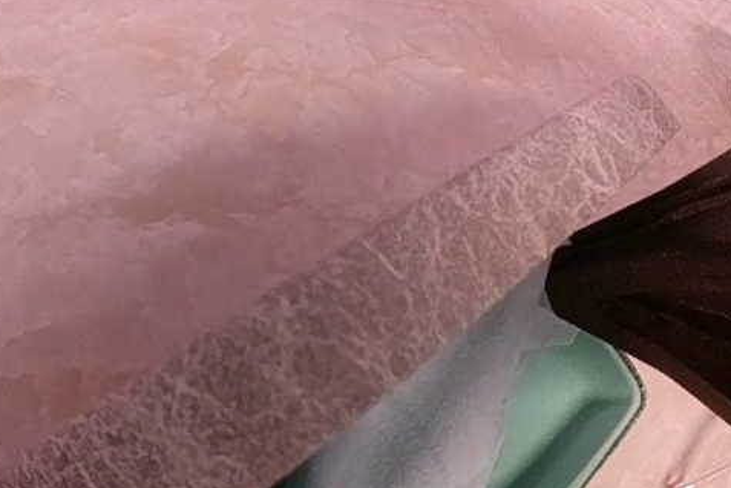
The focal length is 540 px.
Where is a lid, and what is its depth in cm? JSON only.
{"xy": [265, 402], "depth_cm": 5.4}
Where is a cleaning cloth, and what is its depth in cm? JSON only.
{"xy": [420, 464], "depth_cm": 11.4}
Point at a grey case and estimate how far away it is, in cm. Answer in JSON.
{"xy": [587, 402], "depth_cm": 15.2}
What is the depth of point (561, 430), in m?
0.148
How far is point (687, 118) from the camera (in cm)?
23.9
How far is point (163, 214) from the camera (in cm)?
15.2
